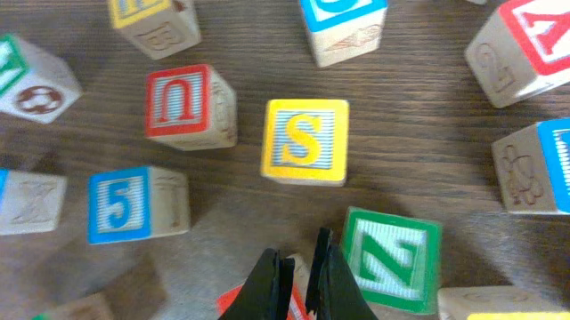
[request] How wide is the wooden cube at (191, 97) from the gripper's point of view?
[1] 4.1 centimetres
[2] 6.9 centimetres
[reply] [1] 4.1 centimetres
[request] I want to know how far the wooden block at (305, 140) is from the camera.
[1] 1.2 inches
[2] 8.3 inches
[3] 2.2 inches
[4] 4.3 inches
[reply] [4] 4.3 inches
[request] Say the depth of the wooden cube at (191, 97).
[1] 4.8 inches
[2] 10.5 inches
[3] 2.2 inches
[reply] [1] 4.8 inches
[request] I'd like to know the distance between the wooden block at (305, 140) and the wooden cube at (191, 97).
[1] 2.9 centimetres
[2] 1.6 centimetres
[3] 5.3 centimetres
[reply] [3] 5.3 centimetres
